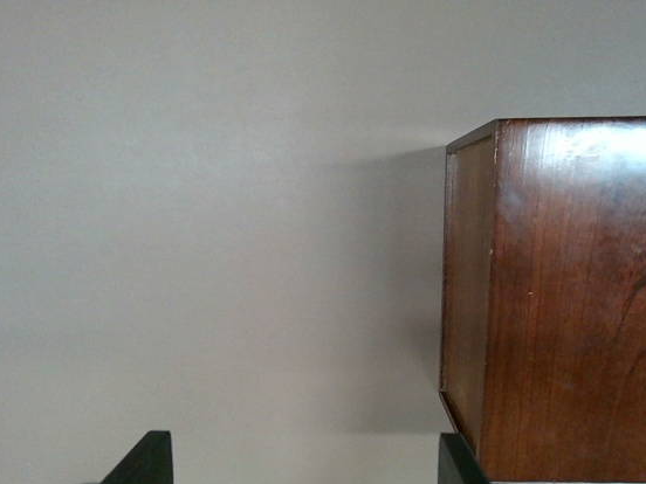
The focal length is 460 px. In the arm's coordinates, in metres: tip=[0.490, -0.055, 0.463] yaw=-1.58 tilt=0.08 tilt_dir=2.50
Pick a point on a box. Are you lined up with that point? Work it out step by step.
Box: at (588, 294)
Going straight down, the gripper lands at: (342, 279)
Offset right in the picture ≈ 0.226 m
Offset up in the picture ≈ 0.013 m (as if seen from straight overhead; perspective puts the point's pixel below the landing spot)
Picture right, in the arm's axes = (cos(yaw), sin(yaw)) = (cos(-1.58), sin(-1.58)) = (-0.009, -1.000)
Picture up, in the arm's axes = (-sin(yaw), cos(yaw)) = (1.000, -0.009)
Move = offset right × picture right + offset up × picture up = 0.226 × (-0.009, -1.000) + 0.013 × (1.000, -0.009) = (0.011, -0.226) m
Goal = tip + move = (0.490, -0.055) + (0.011, -0.226) = (0.501, -0.281) m
Length of the move = √(0.011² + (-0.226)²) = 0.226 m
Lined up (within 0.02 m)? 0.226 ≥ 0.02, so no
